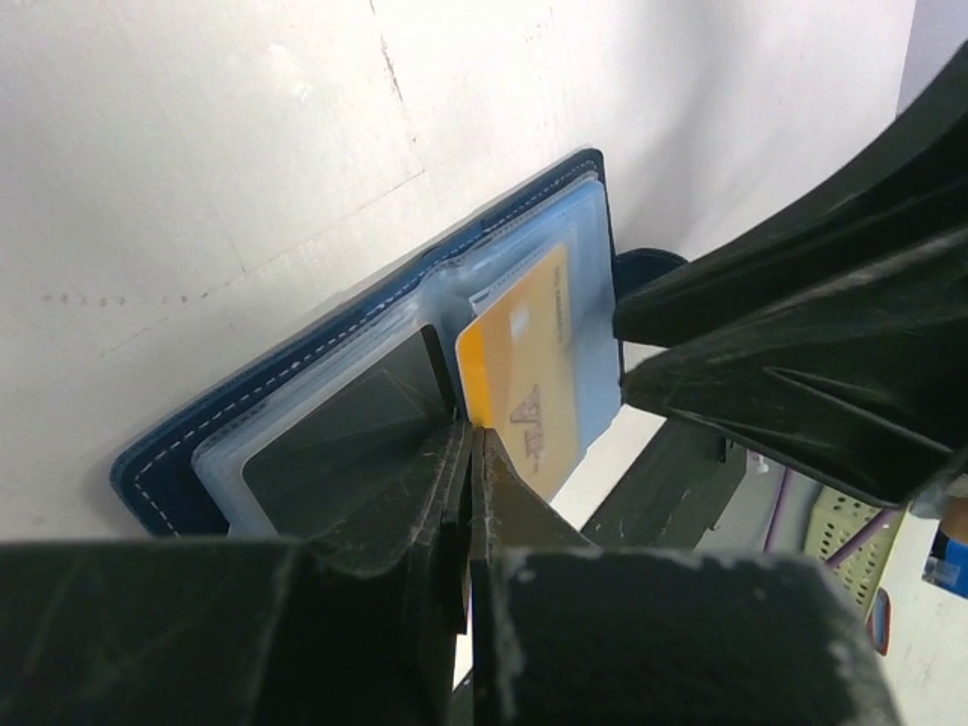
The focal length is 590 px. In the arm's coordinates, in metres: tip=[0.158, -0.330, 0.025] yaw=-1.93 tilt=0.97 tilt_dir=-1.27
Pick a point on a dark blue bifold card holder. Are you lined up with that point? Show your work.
Dark blue bifold card holder: pixel (156, 480)
Going straight down, the gripper lands at: (423, 412)
Gap right in the picture ≈ -0.068 m
Gap up in the picture ≈ 0.011 m, after correcting for the viewing angle (in raw pixels, the point is below the landing spot)
Picture right, in the arm's axes = (cos(yaw), sin(yaw)) = (cos(-1.93), sin(-1.93)) = (-0.352, -0.936)
Picture up, in the arm's axes = (-sin(yaw), cos(yaw)) = (0.936, -0.352)
Move = gap right × picture right + gap up × picture up = -0.068 × (-0.352, -0.936) + 0.011 × (0.936, -0.352) = (0.034, 0.060) m
New position = tip + move = (0.158, -0.330) + (0.034, 0.060) = (0.192, -0.270) m
Distance to move = √(0.034² + 0.060²) = 0.069 m
Lined up (within 0.02 m)? 0.069 ≥ 0.02, so no
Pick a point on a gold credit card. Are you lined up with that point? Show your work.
Gold credit card: pixel (516, 363)
Going straight down, the gripper lands at: (423, 412)
Gap right in the picture ≈ 0.020 m
Gap up in the picture ≈ 0.013 m
Picture right, in the arm's axes = (cos(yaw), sin(yaw)) = (cos(-1.93), sin(-1.93)) = (-0.352, -0.936)
Picture up, in the arm's axes = (-sin(yaw), cos(yaw)) = (0.936, -0.352)
Move = gap right × picture right + gap up × picture up = 0.020 × (-0.352, -0.936) + 0.013 × (0.936, -0.352) = (0.005, -0.023) m
New position = tip + move = (0.158, -0.330) + (0.005, -0.023) = (0.163, -0.353) m
Distance to move = √(0.005² + (-0.023)²) = 0.024 m
Lined up (within 0.02 m)? 0.024 ≥ 0.02, so no
